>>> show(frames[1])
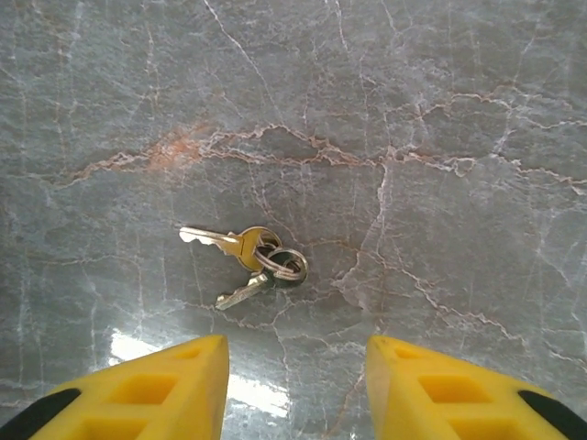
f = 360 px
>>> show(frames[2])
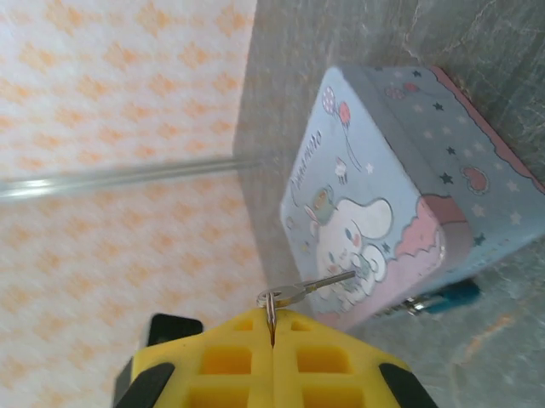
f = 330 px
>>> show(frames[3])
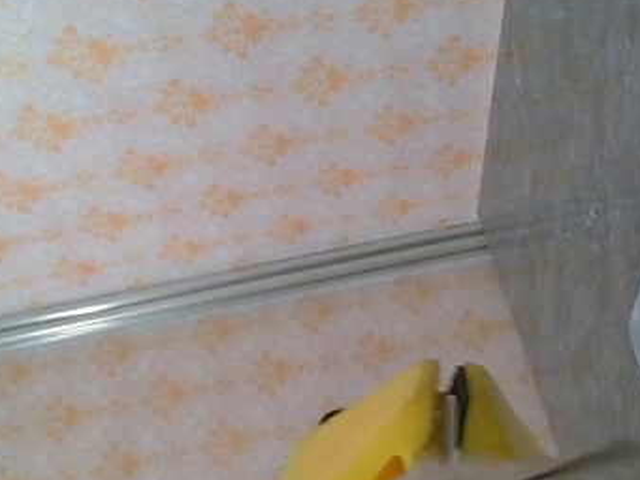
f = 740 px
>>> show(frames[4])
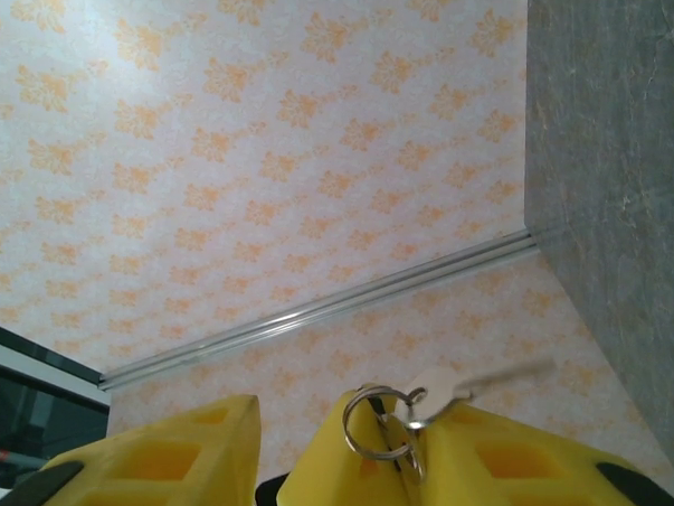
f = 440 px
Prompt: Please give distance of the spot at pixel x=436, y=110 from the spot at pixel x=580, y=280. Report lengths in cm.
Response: 31.1

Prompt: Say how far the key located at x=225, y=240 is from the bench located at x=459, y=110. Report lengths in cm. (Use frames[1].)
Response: 7.9

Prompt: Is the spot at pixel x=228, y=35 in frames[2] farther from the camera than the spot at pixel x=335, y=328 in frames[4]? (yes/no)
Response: no

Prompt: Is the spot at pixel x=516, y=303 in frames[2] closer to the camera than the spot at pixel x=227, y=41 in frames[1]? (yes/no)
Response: no

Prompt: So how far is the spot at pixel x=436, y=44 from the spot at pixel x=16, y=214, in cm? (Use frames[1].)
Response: 13.1

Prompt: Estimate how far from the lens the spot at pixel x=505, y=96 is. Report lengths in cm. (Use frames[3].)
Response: 66.9

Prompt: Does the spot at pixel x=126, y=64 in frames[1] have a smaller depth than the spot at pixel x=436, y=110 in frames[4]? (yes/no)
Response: yes

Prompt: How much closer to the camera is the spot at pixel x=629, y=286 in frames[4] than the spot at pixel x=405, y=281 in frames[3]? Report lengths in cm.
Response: 43.8

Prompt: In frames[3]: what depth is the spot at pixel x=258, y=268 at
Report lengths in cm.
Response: 91.2

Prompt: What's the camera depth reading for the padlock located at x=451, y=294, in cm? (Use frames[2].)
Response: 20.6

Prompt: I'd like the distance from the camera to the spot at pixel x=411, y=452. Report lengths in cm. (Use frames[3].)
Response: 10.0

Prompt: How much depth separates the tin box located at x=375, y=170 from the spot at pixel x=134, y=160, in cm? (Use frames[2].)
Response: 66.7

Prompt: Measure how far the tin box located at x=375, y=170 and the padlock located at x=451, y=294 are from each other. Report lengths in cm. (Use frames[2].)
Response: 10.2

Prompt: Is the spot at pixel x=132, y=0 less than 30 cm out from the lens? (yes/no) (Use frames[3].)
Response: no

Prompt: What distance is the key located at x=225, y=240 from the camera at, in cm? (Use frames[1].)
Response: 10.7

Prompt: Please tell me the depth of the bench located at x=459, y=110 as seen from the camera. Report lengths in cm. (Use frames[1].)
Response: 10.5

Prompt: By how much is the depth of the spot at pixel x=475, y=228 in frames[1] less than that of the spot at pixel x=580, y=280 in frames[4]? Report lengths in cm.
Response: 49.9

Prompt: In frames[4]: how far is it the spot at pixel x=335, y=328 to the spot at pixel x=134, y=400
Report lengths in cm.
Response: 46.8

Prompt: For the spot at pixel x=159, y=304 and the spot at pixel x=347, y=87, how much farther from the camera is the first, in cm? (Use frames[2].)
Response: 57.0

